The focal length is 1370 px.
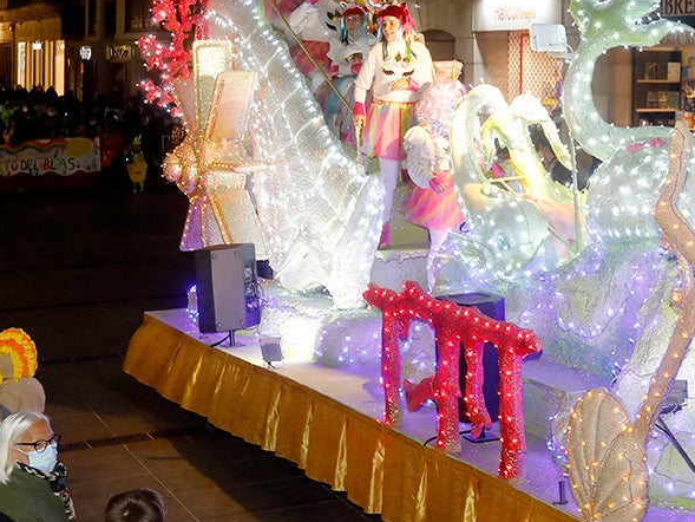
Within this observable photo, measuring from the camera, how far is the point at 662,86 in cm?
1853

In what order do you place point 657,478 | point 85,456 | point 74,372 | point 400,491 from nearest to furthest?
point 657,478
point 400,491
point 85,456
point 74,372

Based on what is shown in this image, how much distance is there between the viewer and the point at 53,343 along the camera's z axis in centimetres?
1200

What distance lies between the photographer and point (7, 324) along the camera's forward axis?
12.9m

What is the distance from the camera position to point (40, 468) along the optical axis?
451 centimetres

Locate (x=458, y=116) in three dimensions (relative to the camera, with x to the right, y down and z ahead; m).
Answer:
(0.66, -0.86, 8.08)

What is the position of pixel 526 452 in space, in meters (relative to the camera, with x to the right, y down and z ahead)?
(0.86, 0.92, 6.59)

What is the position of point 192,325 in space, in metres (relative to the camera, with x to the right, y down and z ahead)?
(-1.09, 0.45, 9.92)

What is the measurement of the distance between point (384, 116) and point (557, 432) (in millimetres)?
3449

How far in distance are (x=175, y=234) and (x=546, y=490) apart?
13835 mm

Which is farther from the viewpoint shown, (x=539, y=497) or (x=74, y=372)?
(x=74, y=372)

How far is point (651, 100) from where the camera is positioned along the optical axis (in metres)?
18.6

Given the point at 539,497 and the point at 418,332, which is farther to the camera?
the point at 418,332

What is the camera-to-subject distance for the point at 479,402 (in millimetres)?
6445

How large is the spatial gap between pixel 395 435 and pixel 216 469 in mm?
1699

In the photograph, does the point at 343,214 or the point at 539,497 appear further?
the point at 343,214

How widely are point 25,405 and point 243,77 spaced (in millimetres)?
4652

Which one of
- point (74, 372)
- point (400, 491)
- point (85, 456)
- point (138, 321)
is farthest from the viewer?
point (138, 321)

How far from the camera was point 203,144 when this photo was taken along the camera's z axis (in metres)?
9.98

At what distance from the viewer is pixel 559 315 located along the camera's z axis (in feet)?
23.5

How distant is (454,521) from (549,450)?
57 centimetres

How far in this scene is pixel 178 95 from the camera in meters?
10.6

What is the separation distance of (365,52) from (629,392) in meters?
4.94
